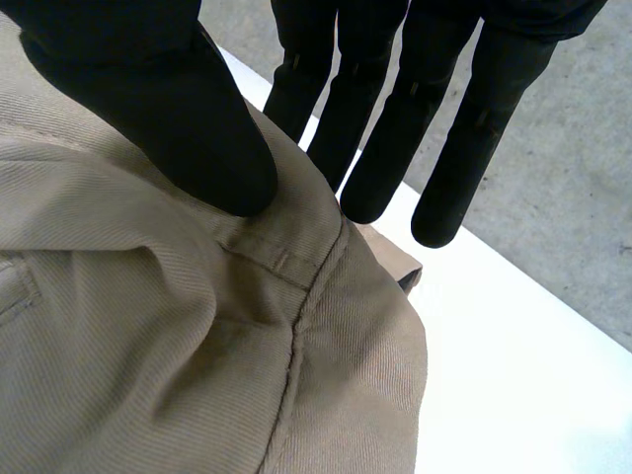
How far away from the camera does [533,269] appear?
57.6 cm

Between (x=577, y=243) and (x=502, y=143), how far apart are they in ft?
0.57

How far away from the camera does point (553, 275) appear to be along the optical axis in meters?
0.56

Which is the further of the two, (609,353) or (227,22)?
(227,22)

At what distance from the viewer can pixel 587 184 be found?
0.52 metres

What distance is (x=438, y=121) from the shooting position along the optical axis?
0.59 metres

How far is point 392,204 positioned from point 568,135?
25.1cm

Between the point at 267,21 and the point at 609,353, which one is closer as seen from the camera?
the point at 609,353

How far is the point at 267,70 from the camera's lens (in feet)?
2.34

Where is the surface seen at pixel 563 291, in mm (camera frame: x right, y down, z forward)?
(367, 85, 564)

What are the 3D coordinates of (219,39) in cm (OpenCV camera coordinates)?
(-18.0, -37.8, 75.0)

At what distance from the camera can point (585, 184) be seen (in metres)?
0.52

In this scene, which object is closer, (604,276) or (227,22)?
(604,276)

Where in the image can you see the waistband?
[297,267]

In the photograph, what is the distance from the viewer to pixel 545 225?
55.7cm

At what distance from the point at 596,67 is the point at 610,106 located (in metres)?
0.05

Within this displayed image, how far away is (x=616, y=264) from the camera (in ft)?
1.72

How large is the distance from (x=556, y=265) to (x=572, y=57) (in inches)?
11.09
